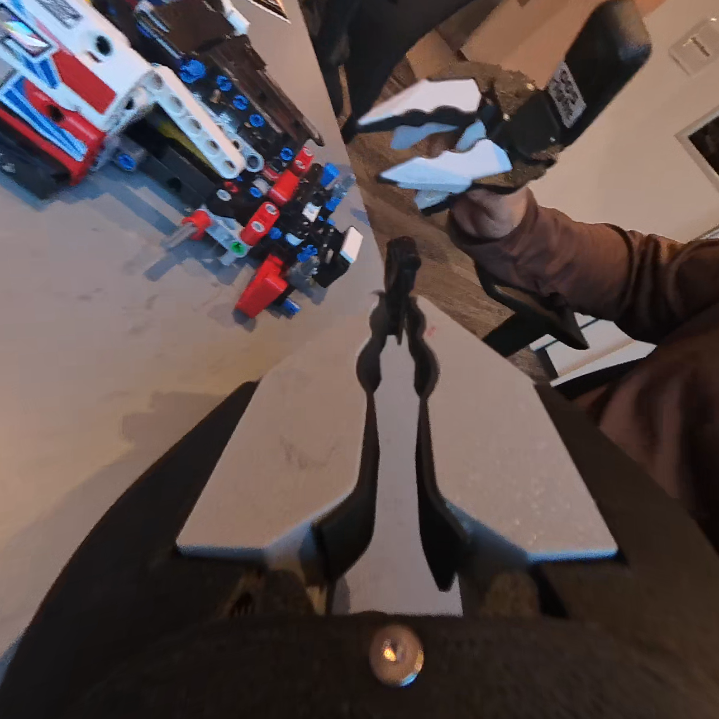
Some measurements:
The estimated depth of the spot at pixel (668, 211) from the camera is 212.3 centimeters.
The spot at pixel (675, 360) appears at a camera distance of 36.1 centimeters.
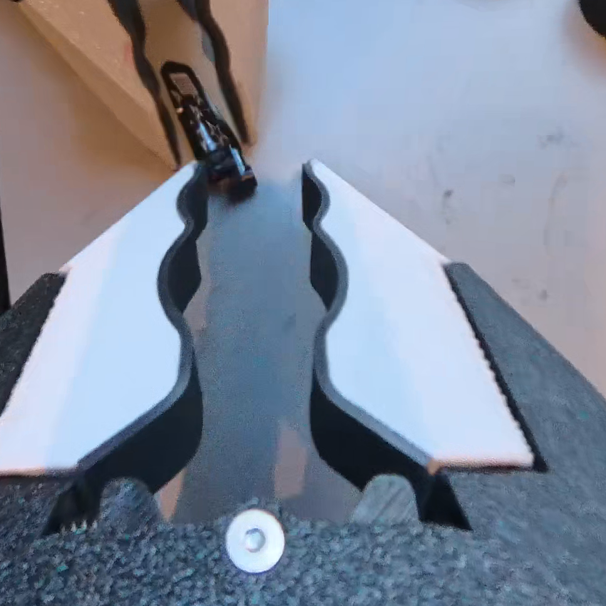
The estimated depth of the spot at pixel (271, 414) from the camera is 15.5 centimeters.
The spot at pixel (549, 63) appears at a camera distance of 17.1 centimeters.
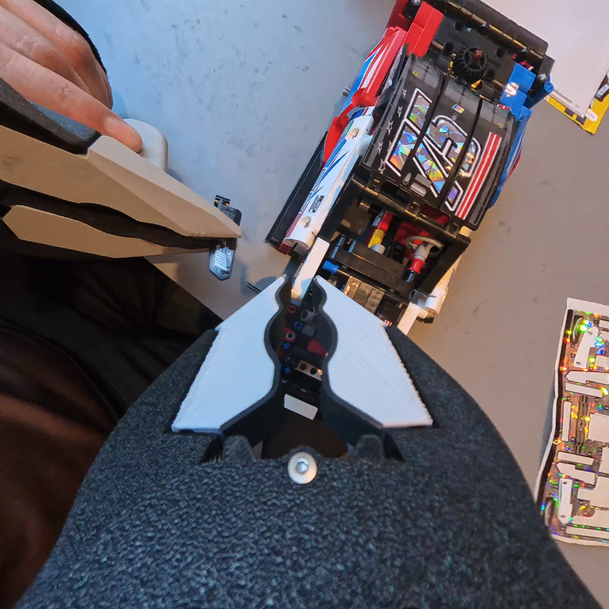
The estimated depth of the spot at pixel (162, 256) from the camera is 18.6 centimeters.
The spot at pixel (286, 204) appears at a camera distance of 19.2 centimeters.
